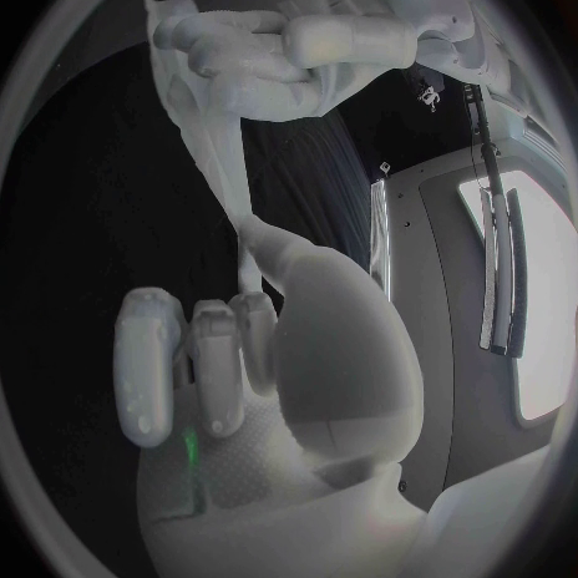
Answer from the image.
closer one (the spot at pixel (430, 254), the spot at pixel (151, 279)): the spot at pixel (151, 279)
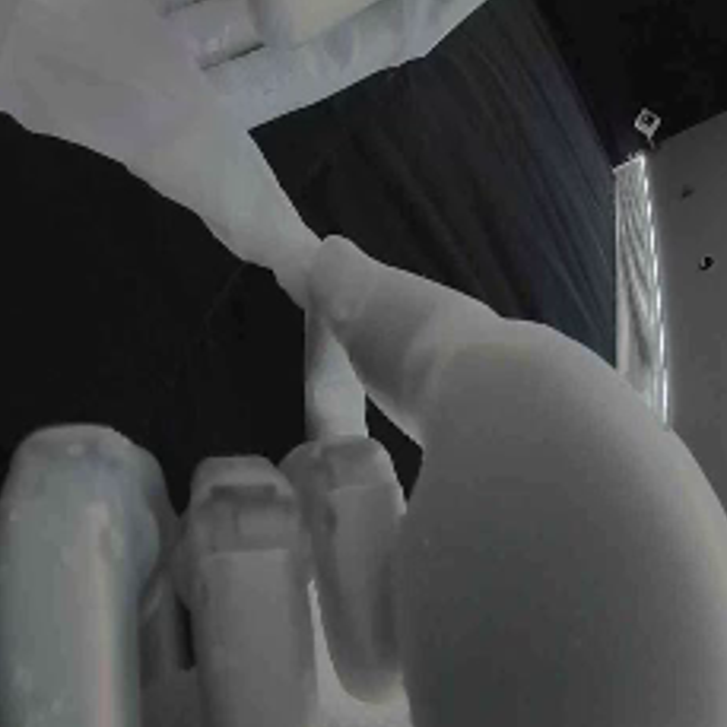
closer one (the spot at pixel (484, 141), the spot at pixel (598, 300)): the spot at pixel (484, 141)
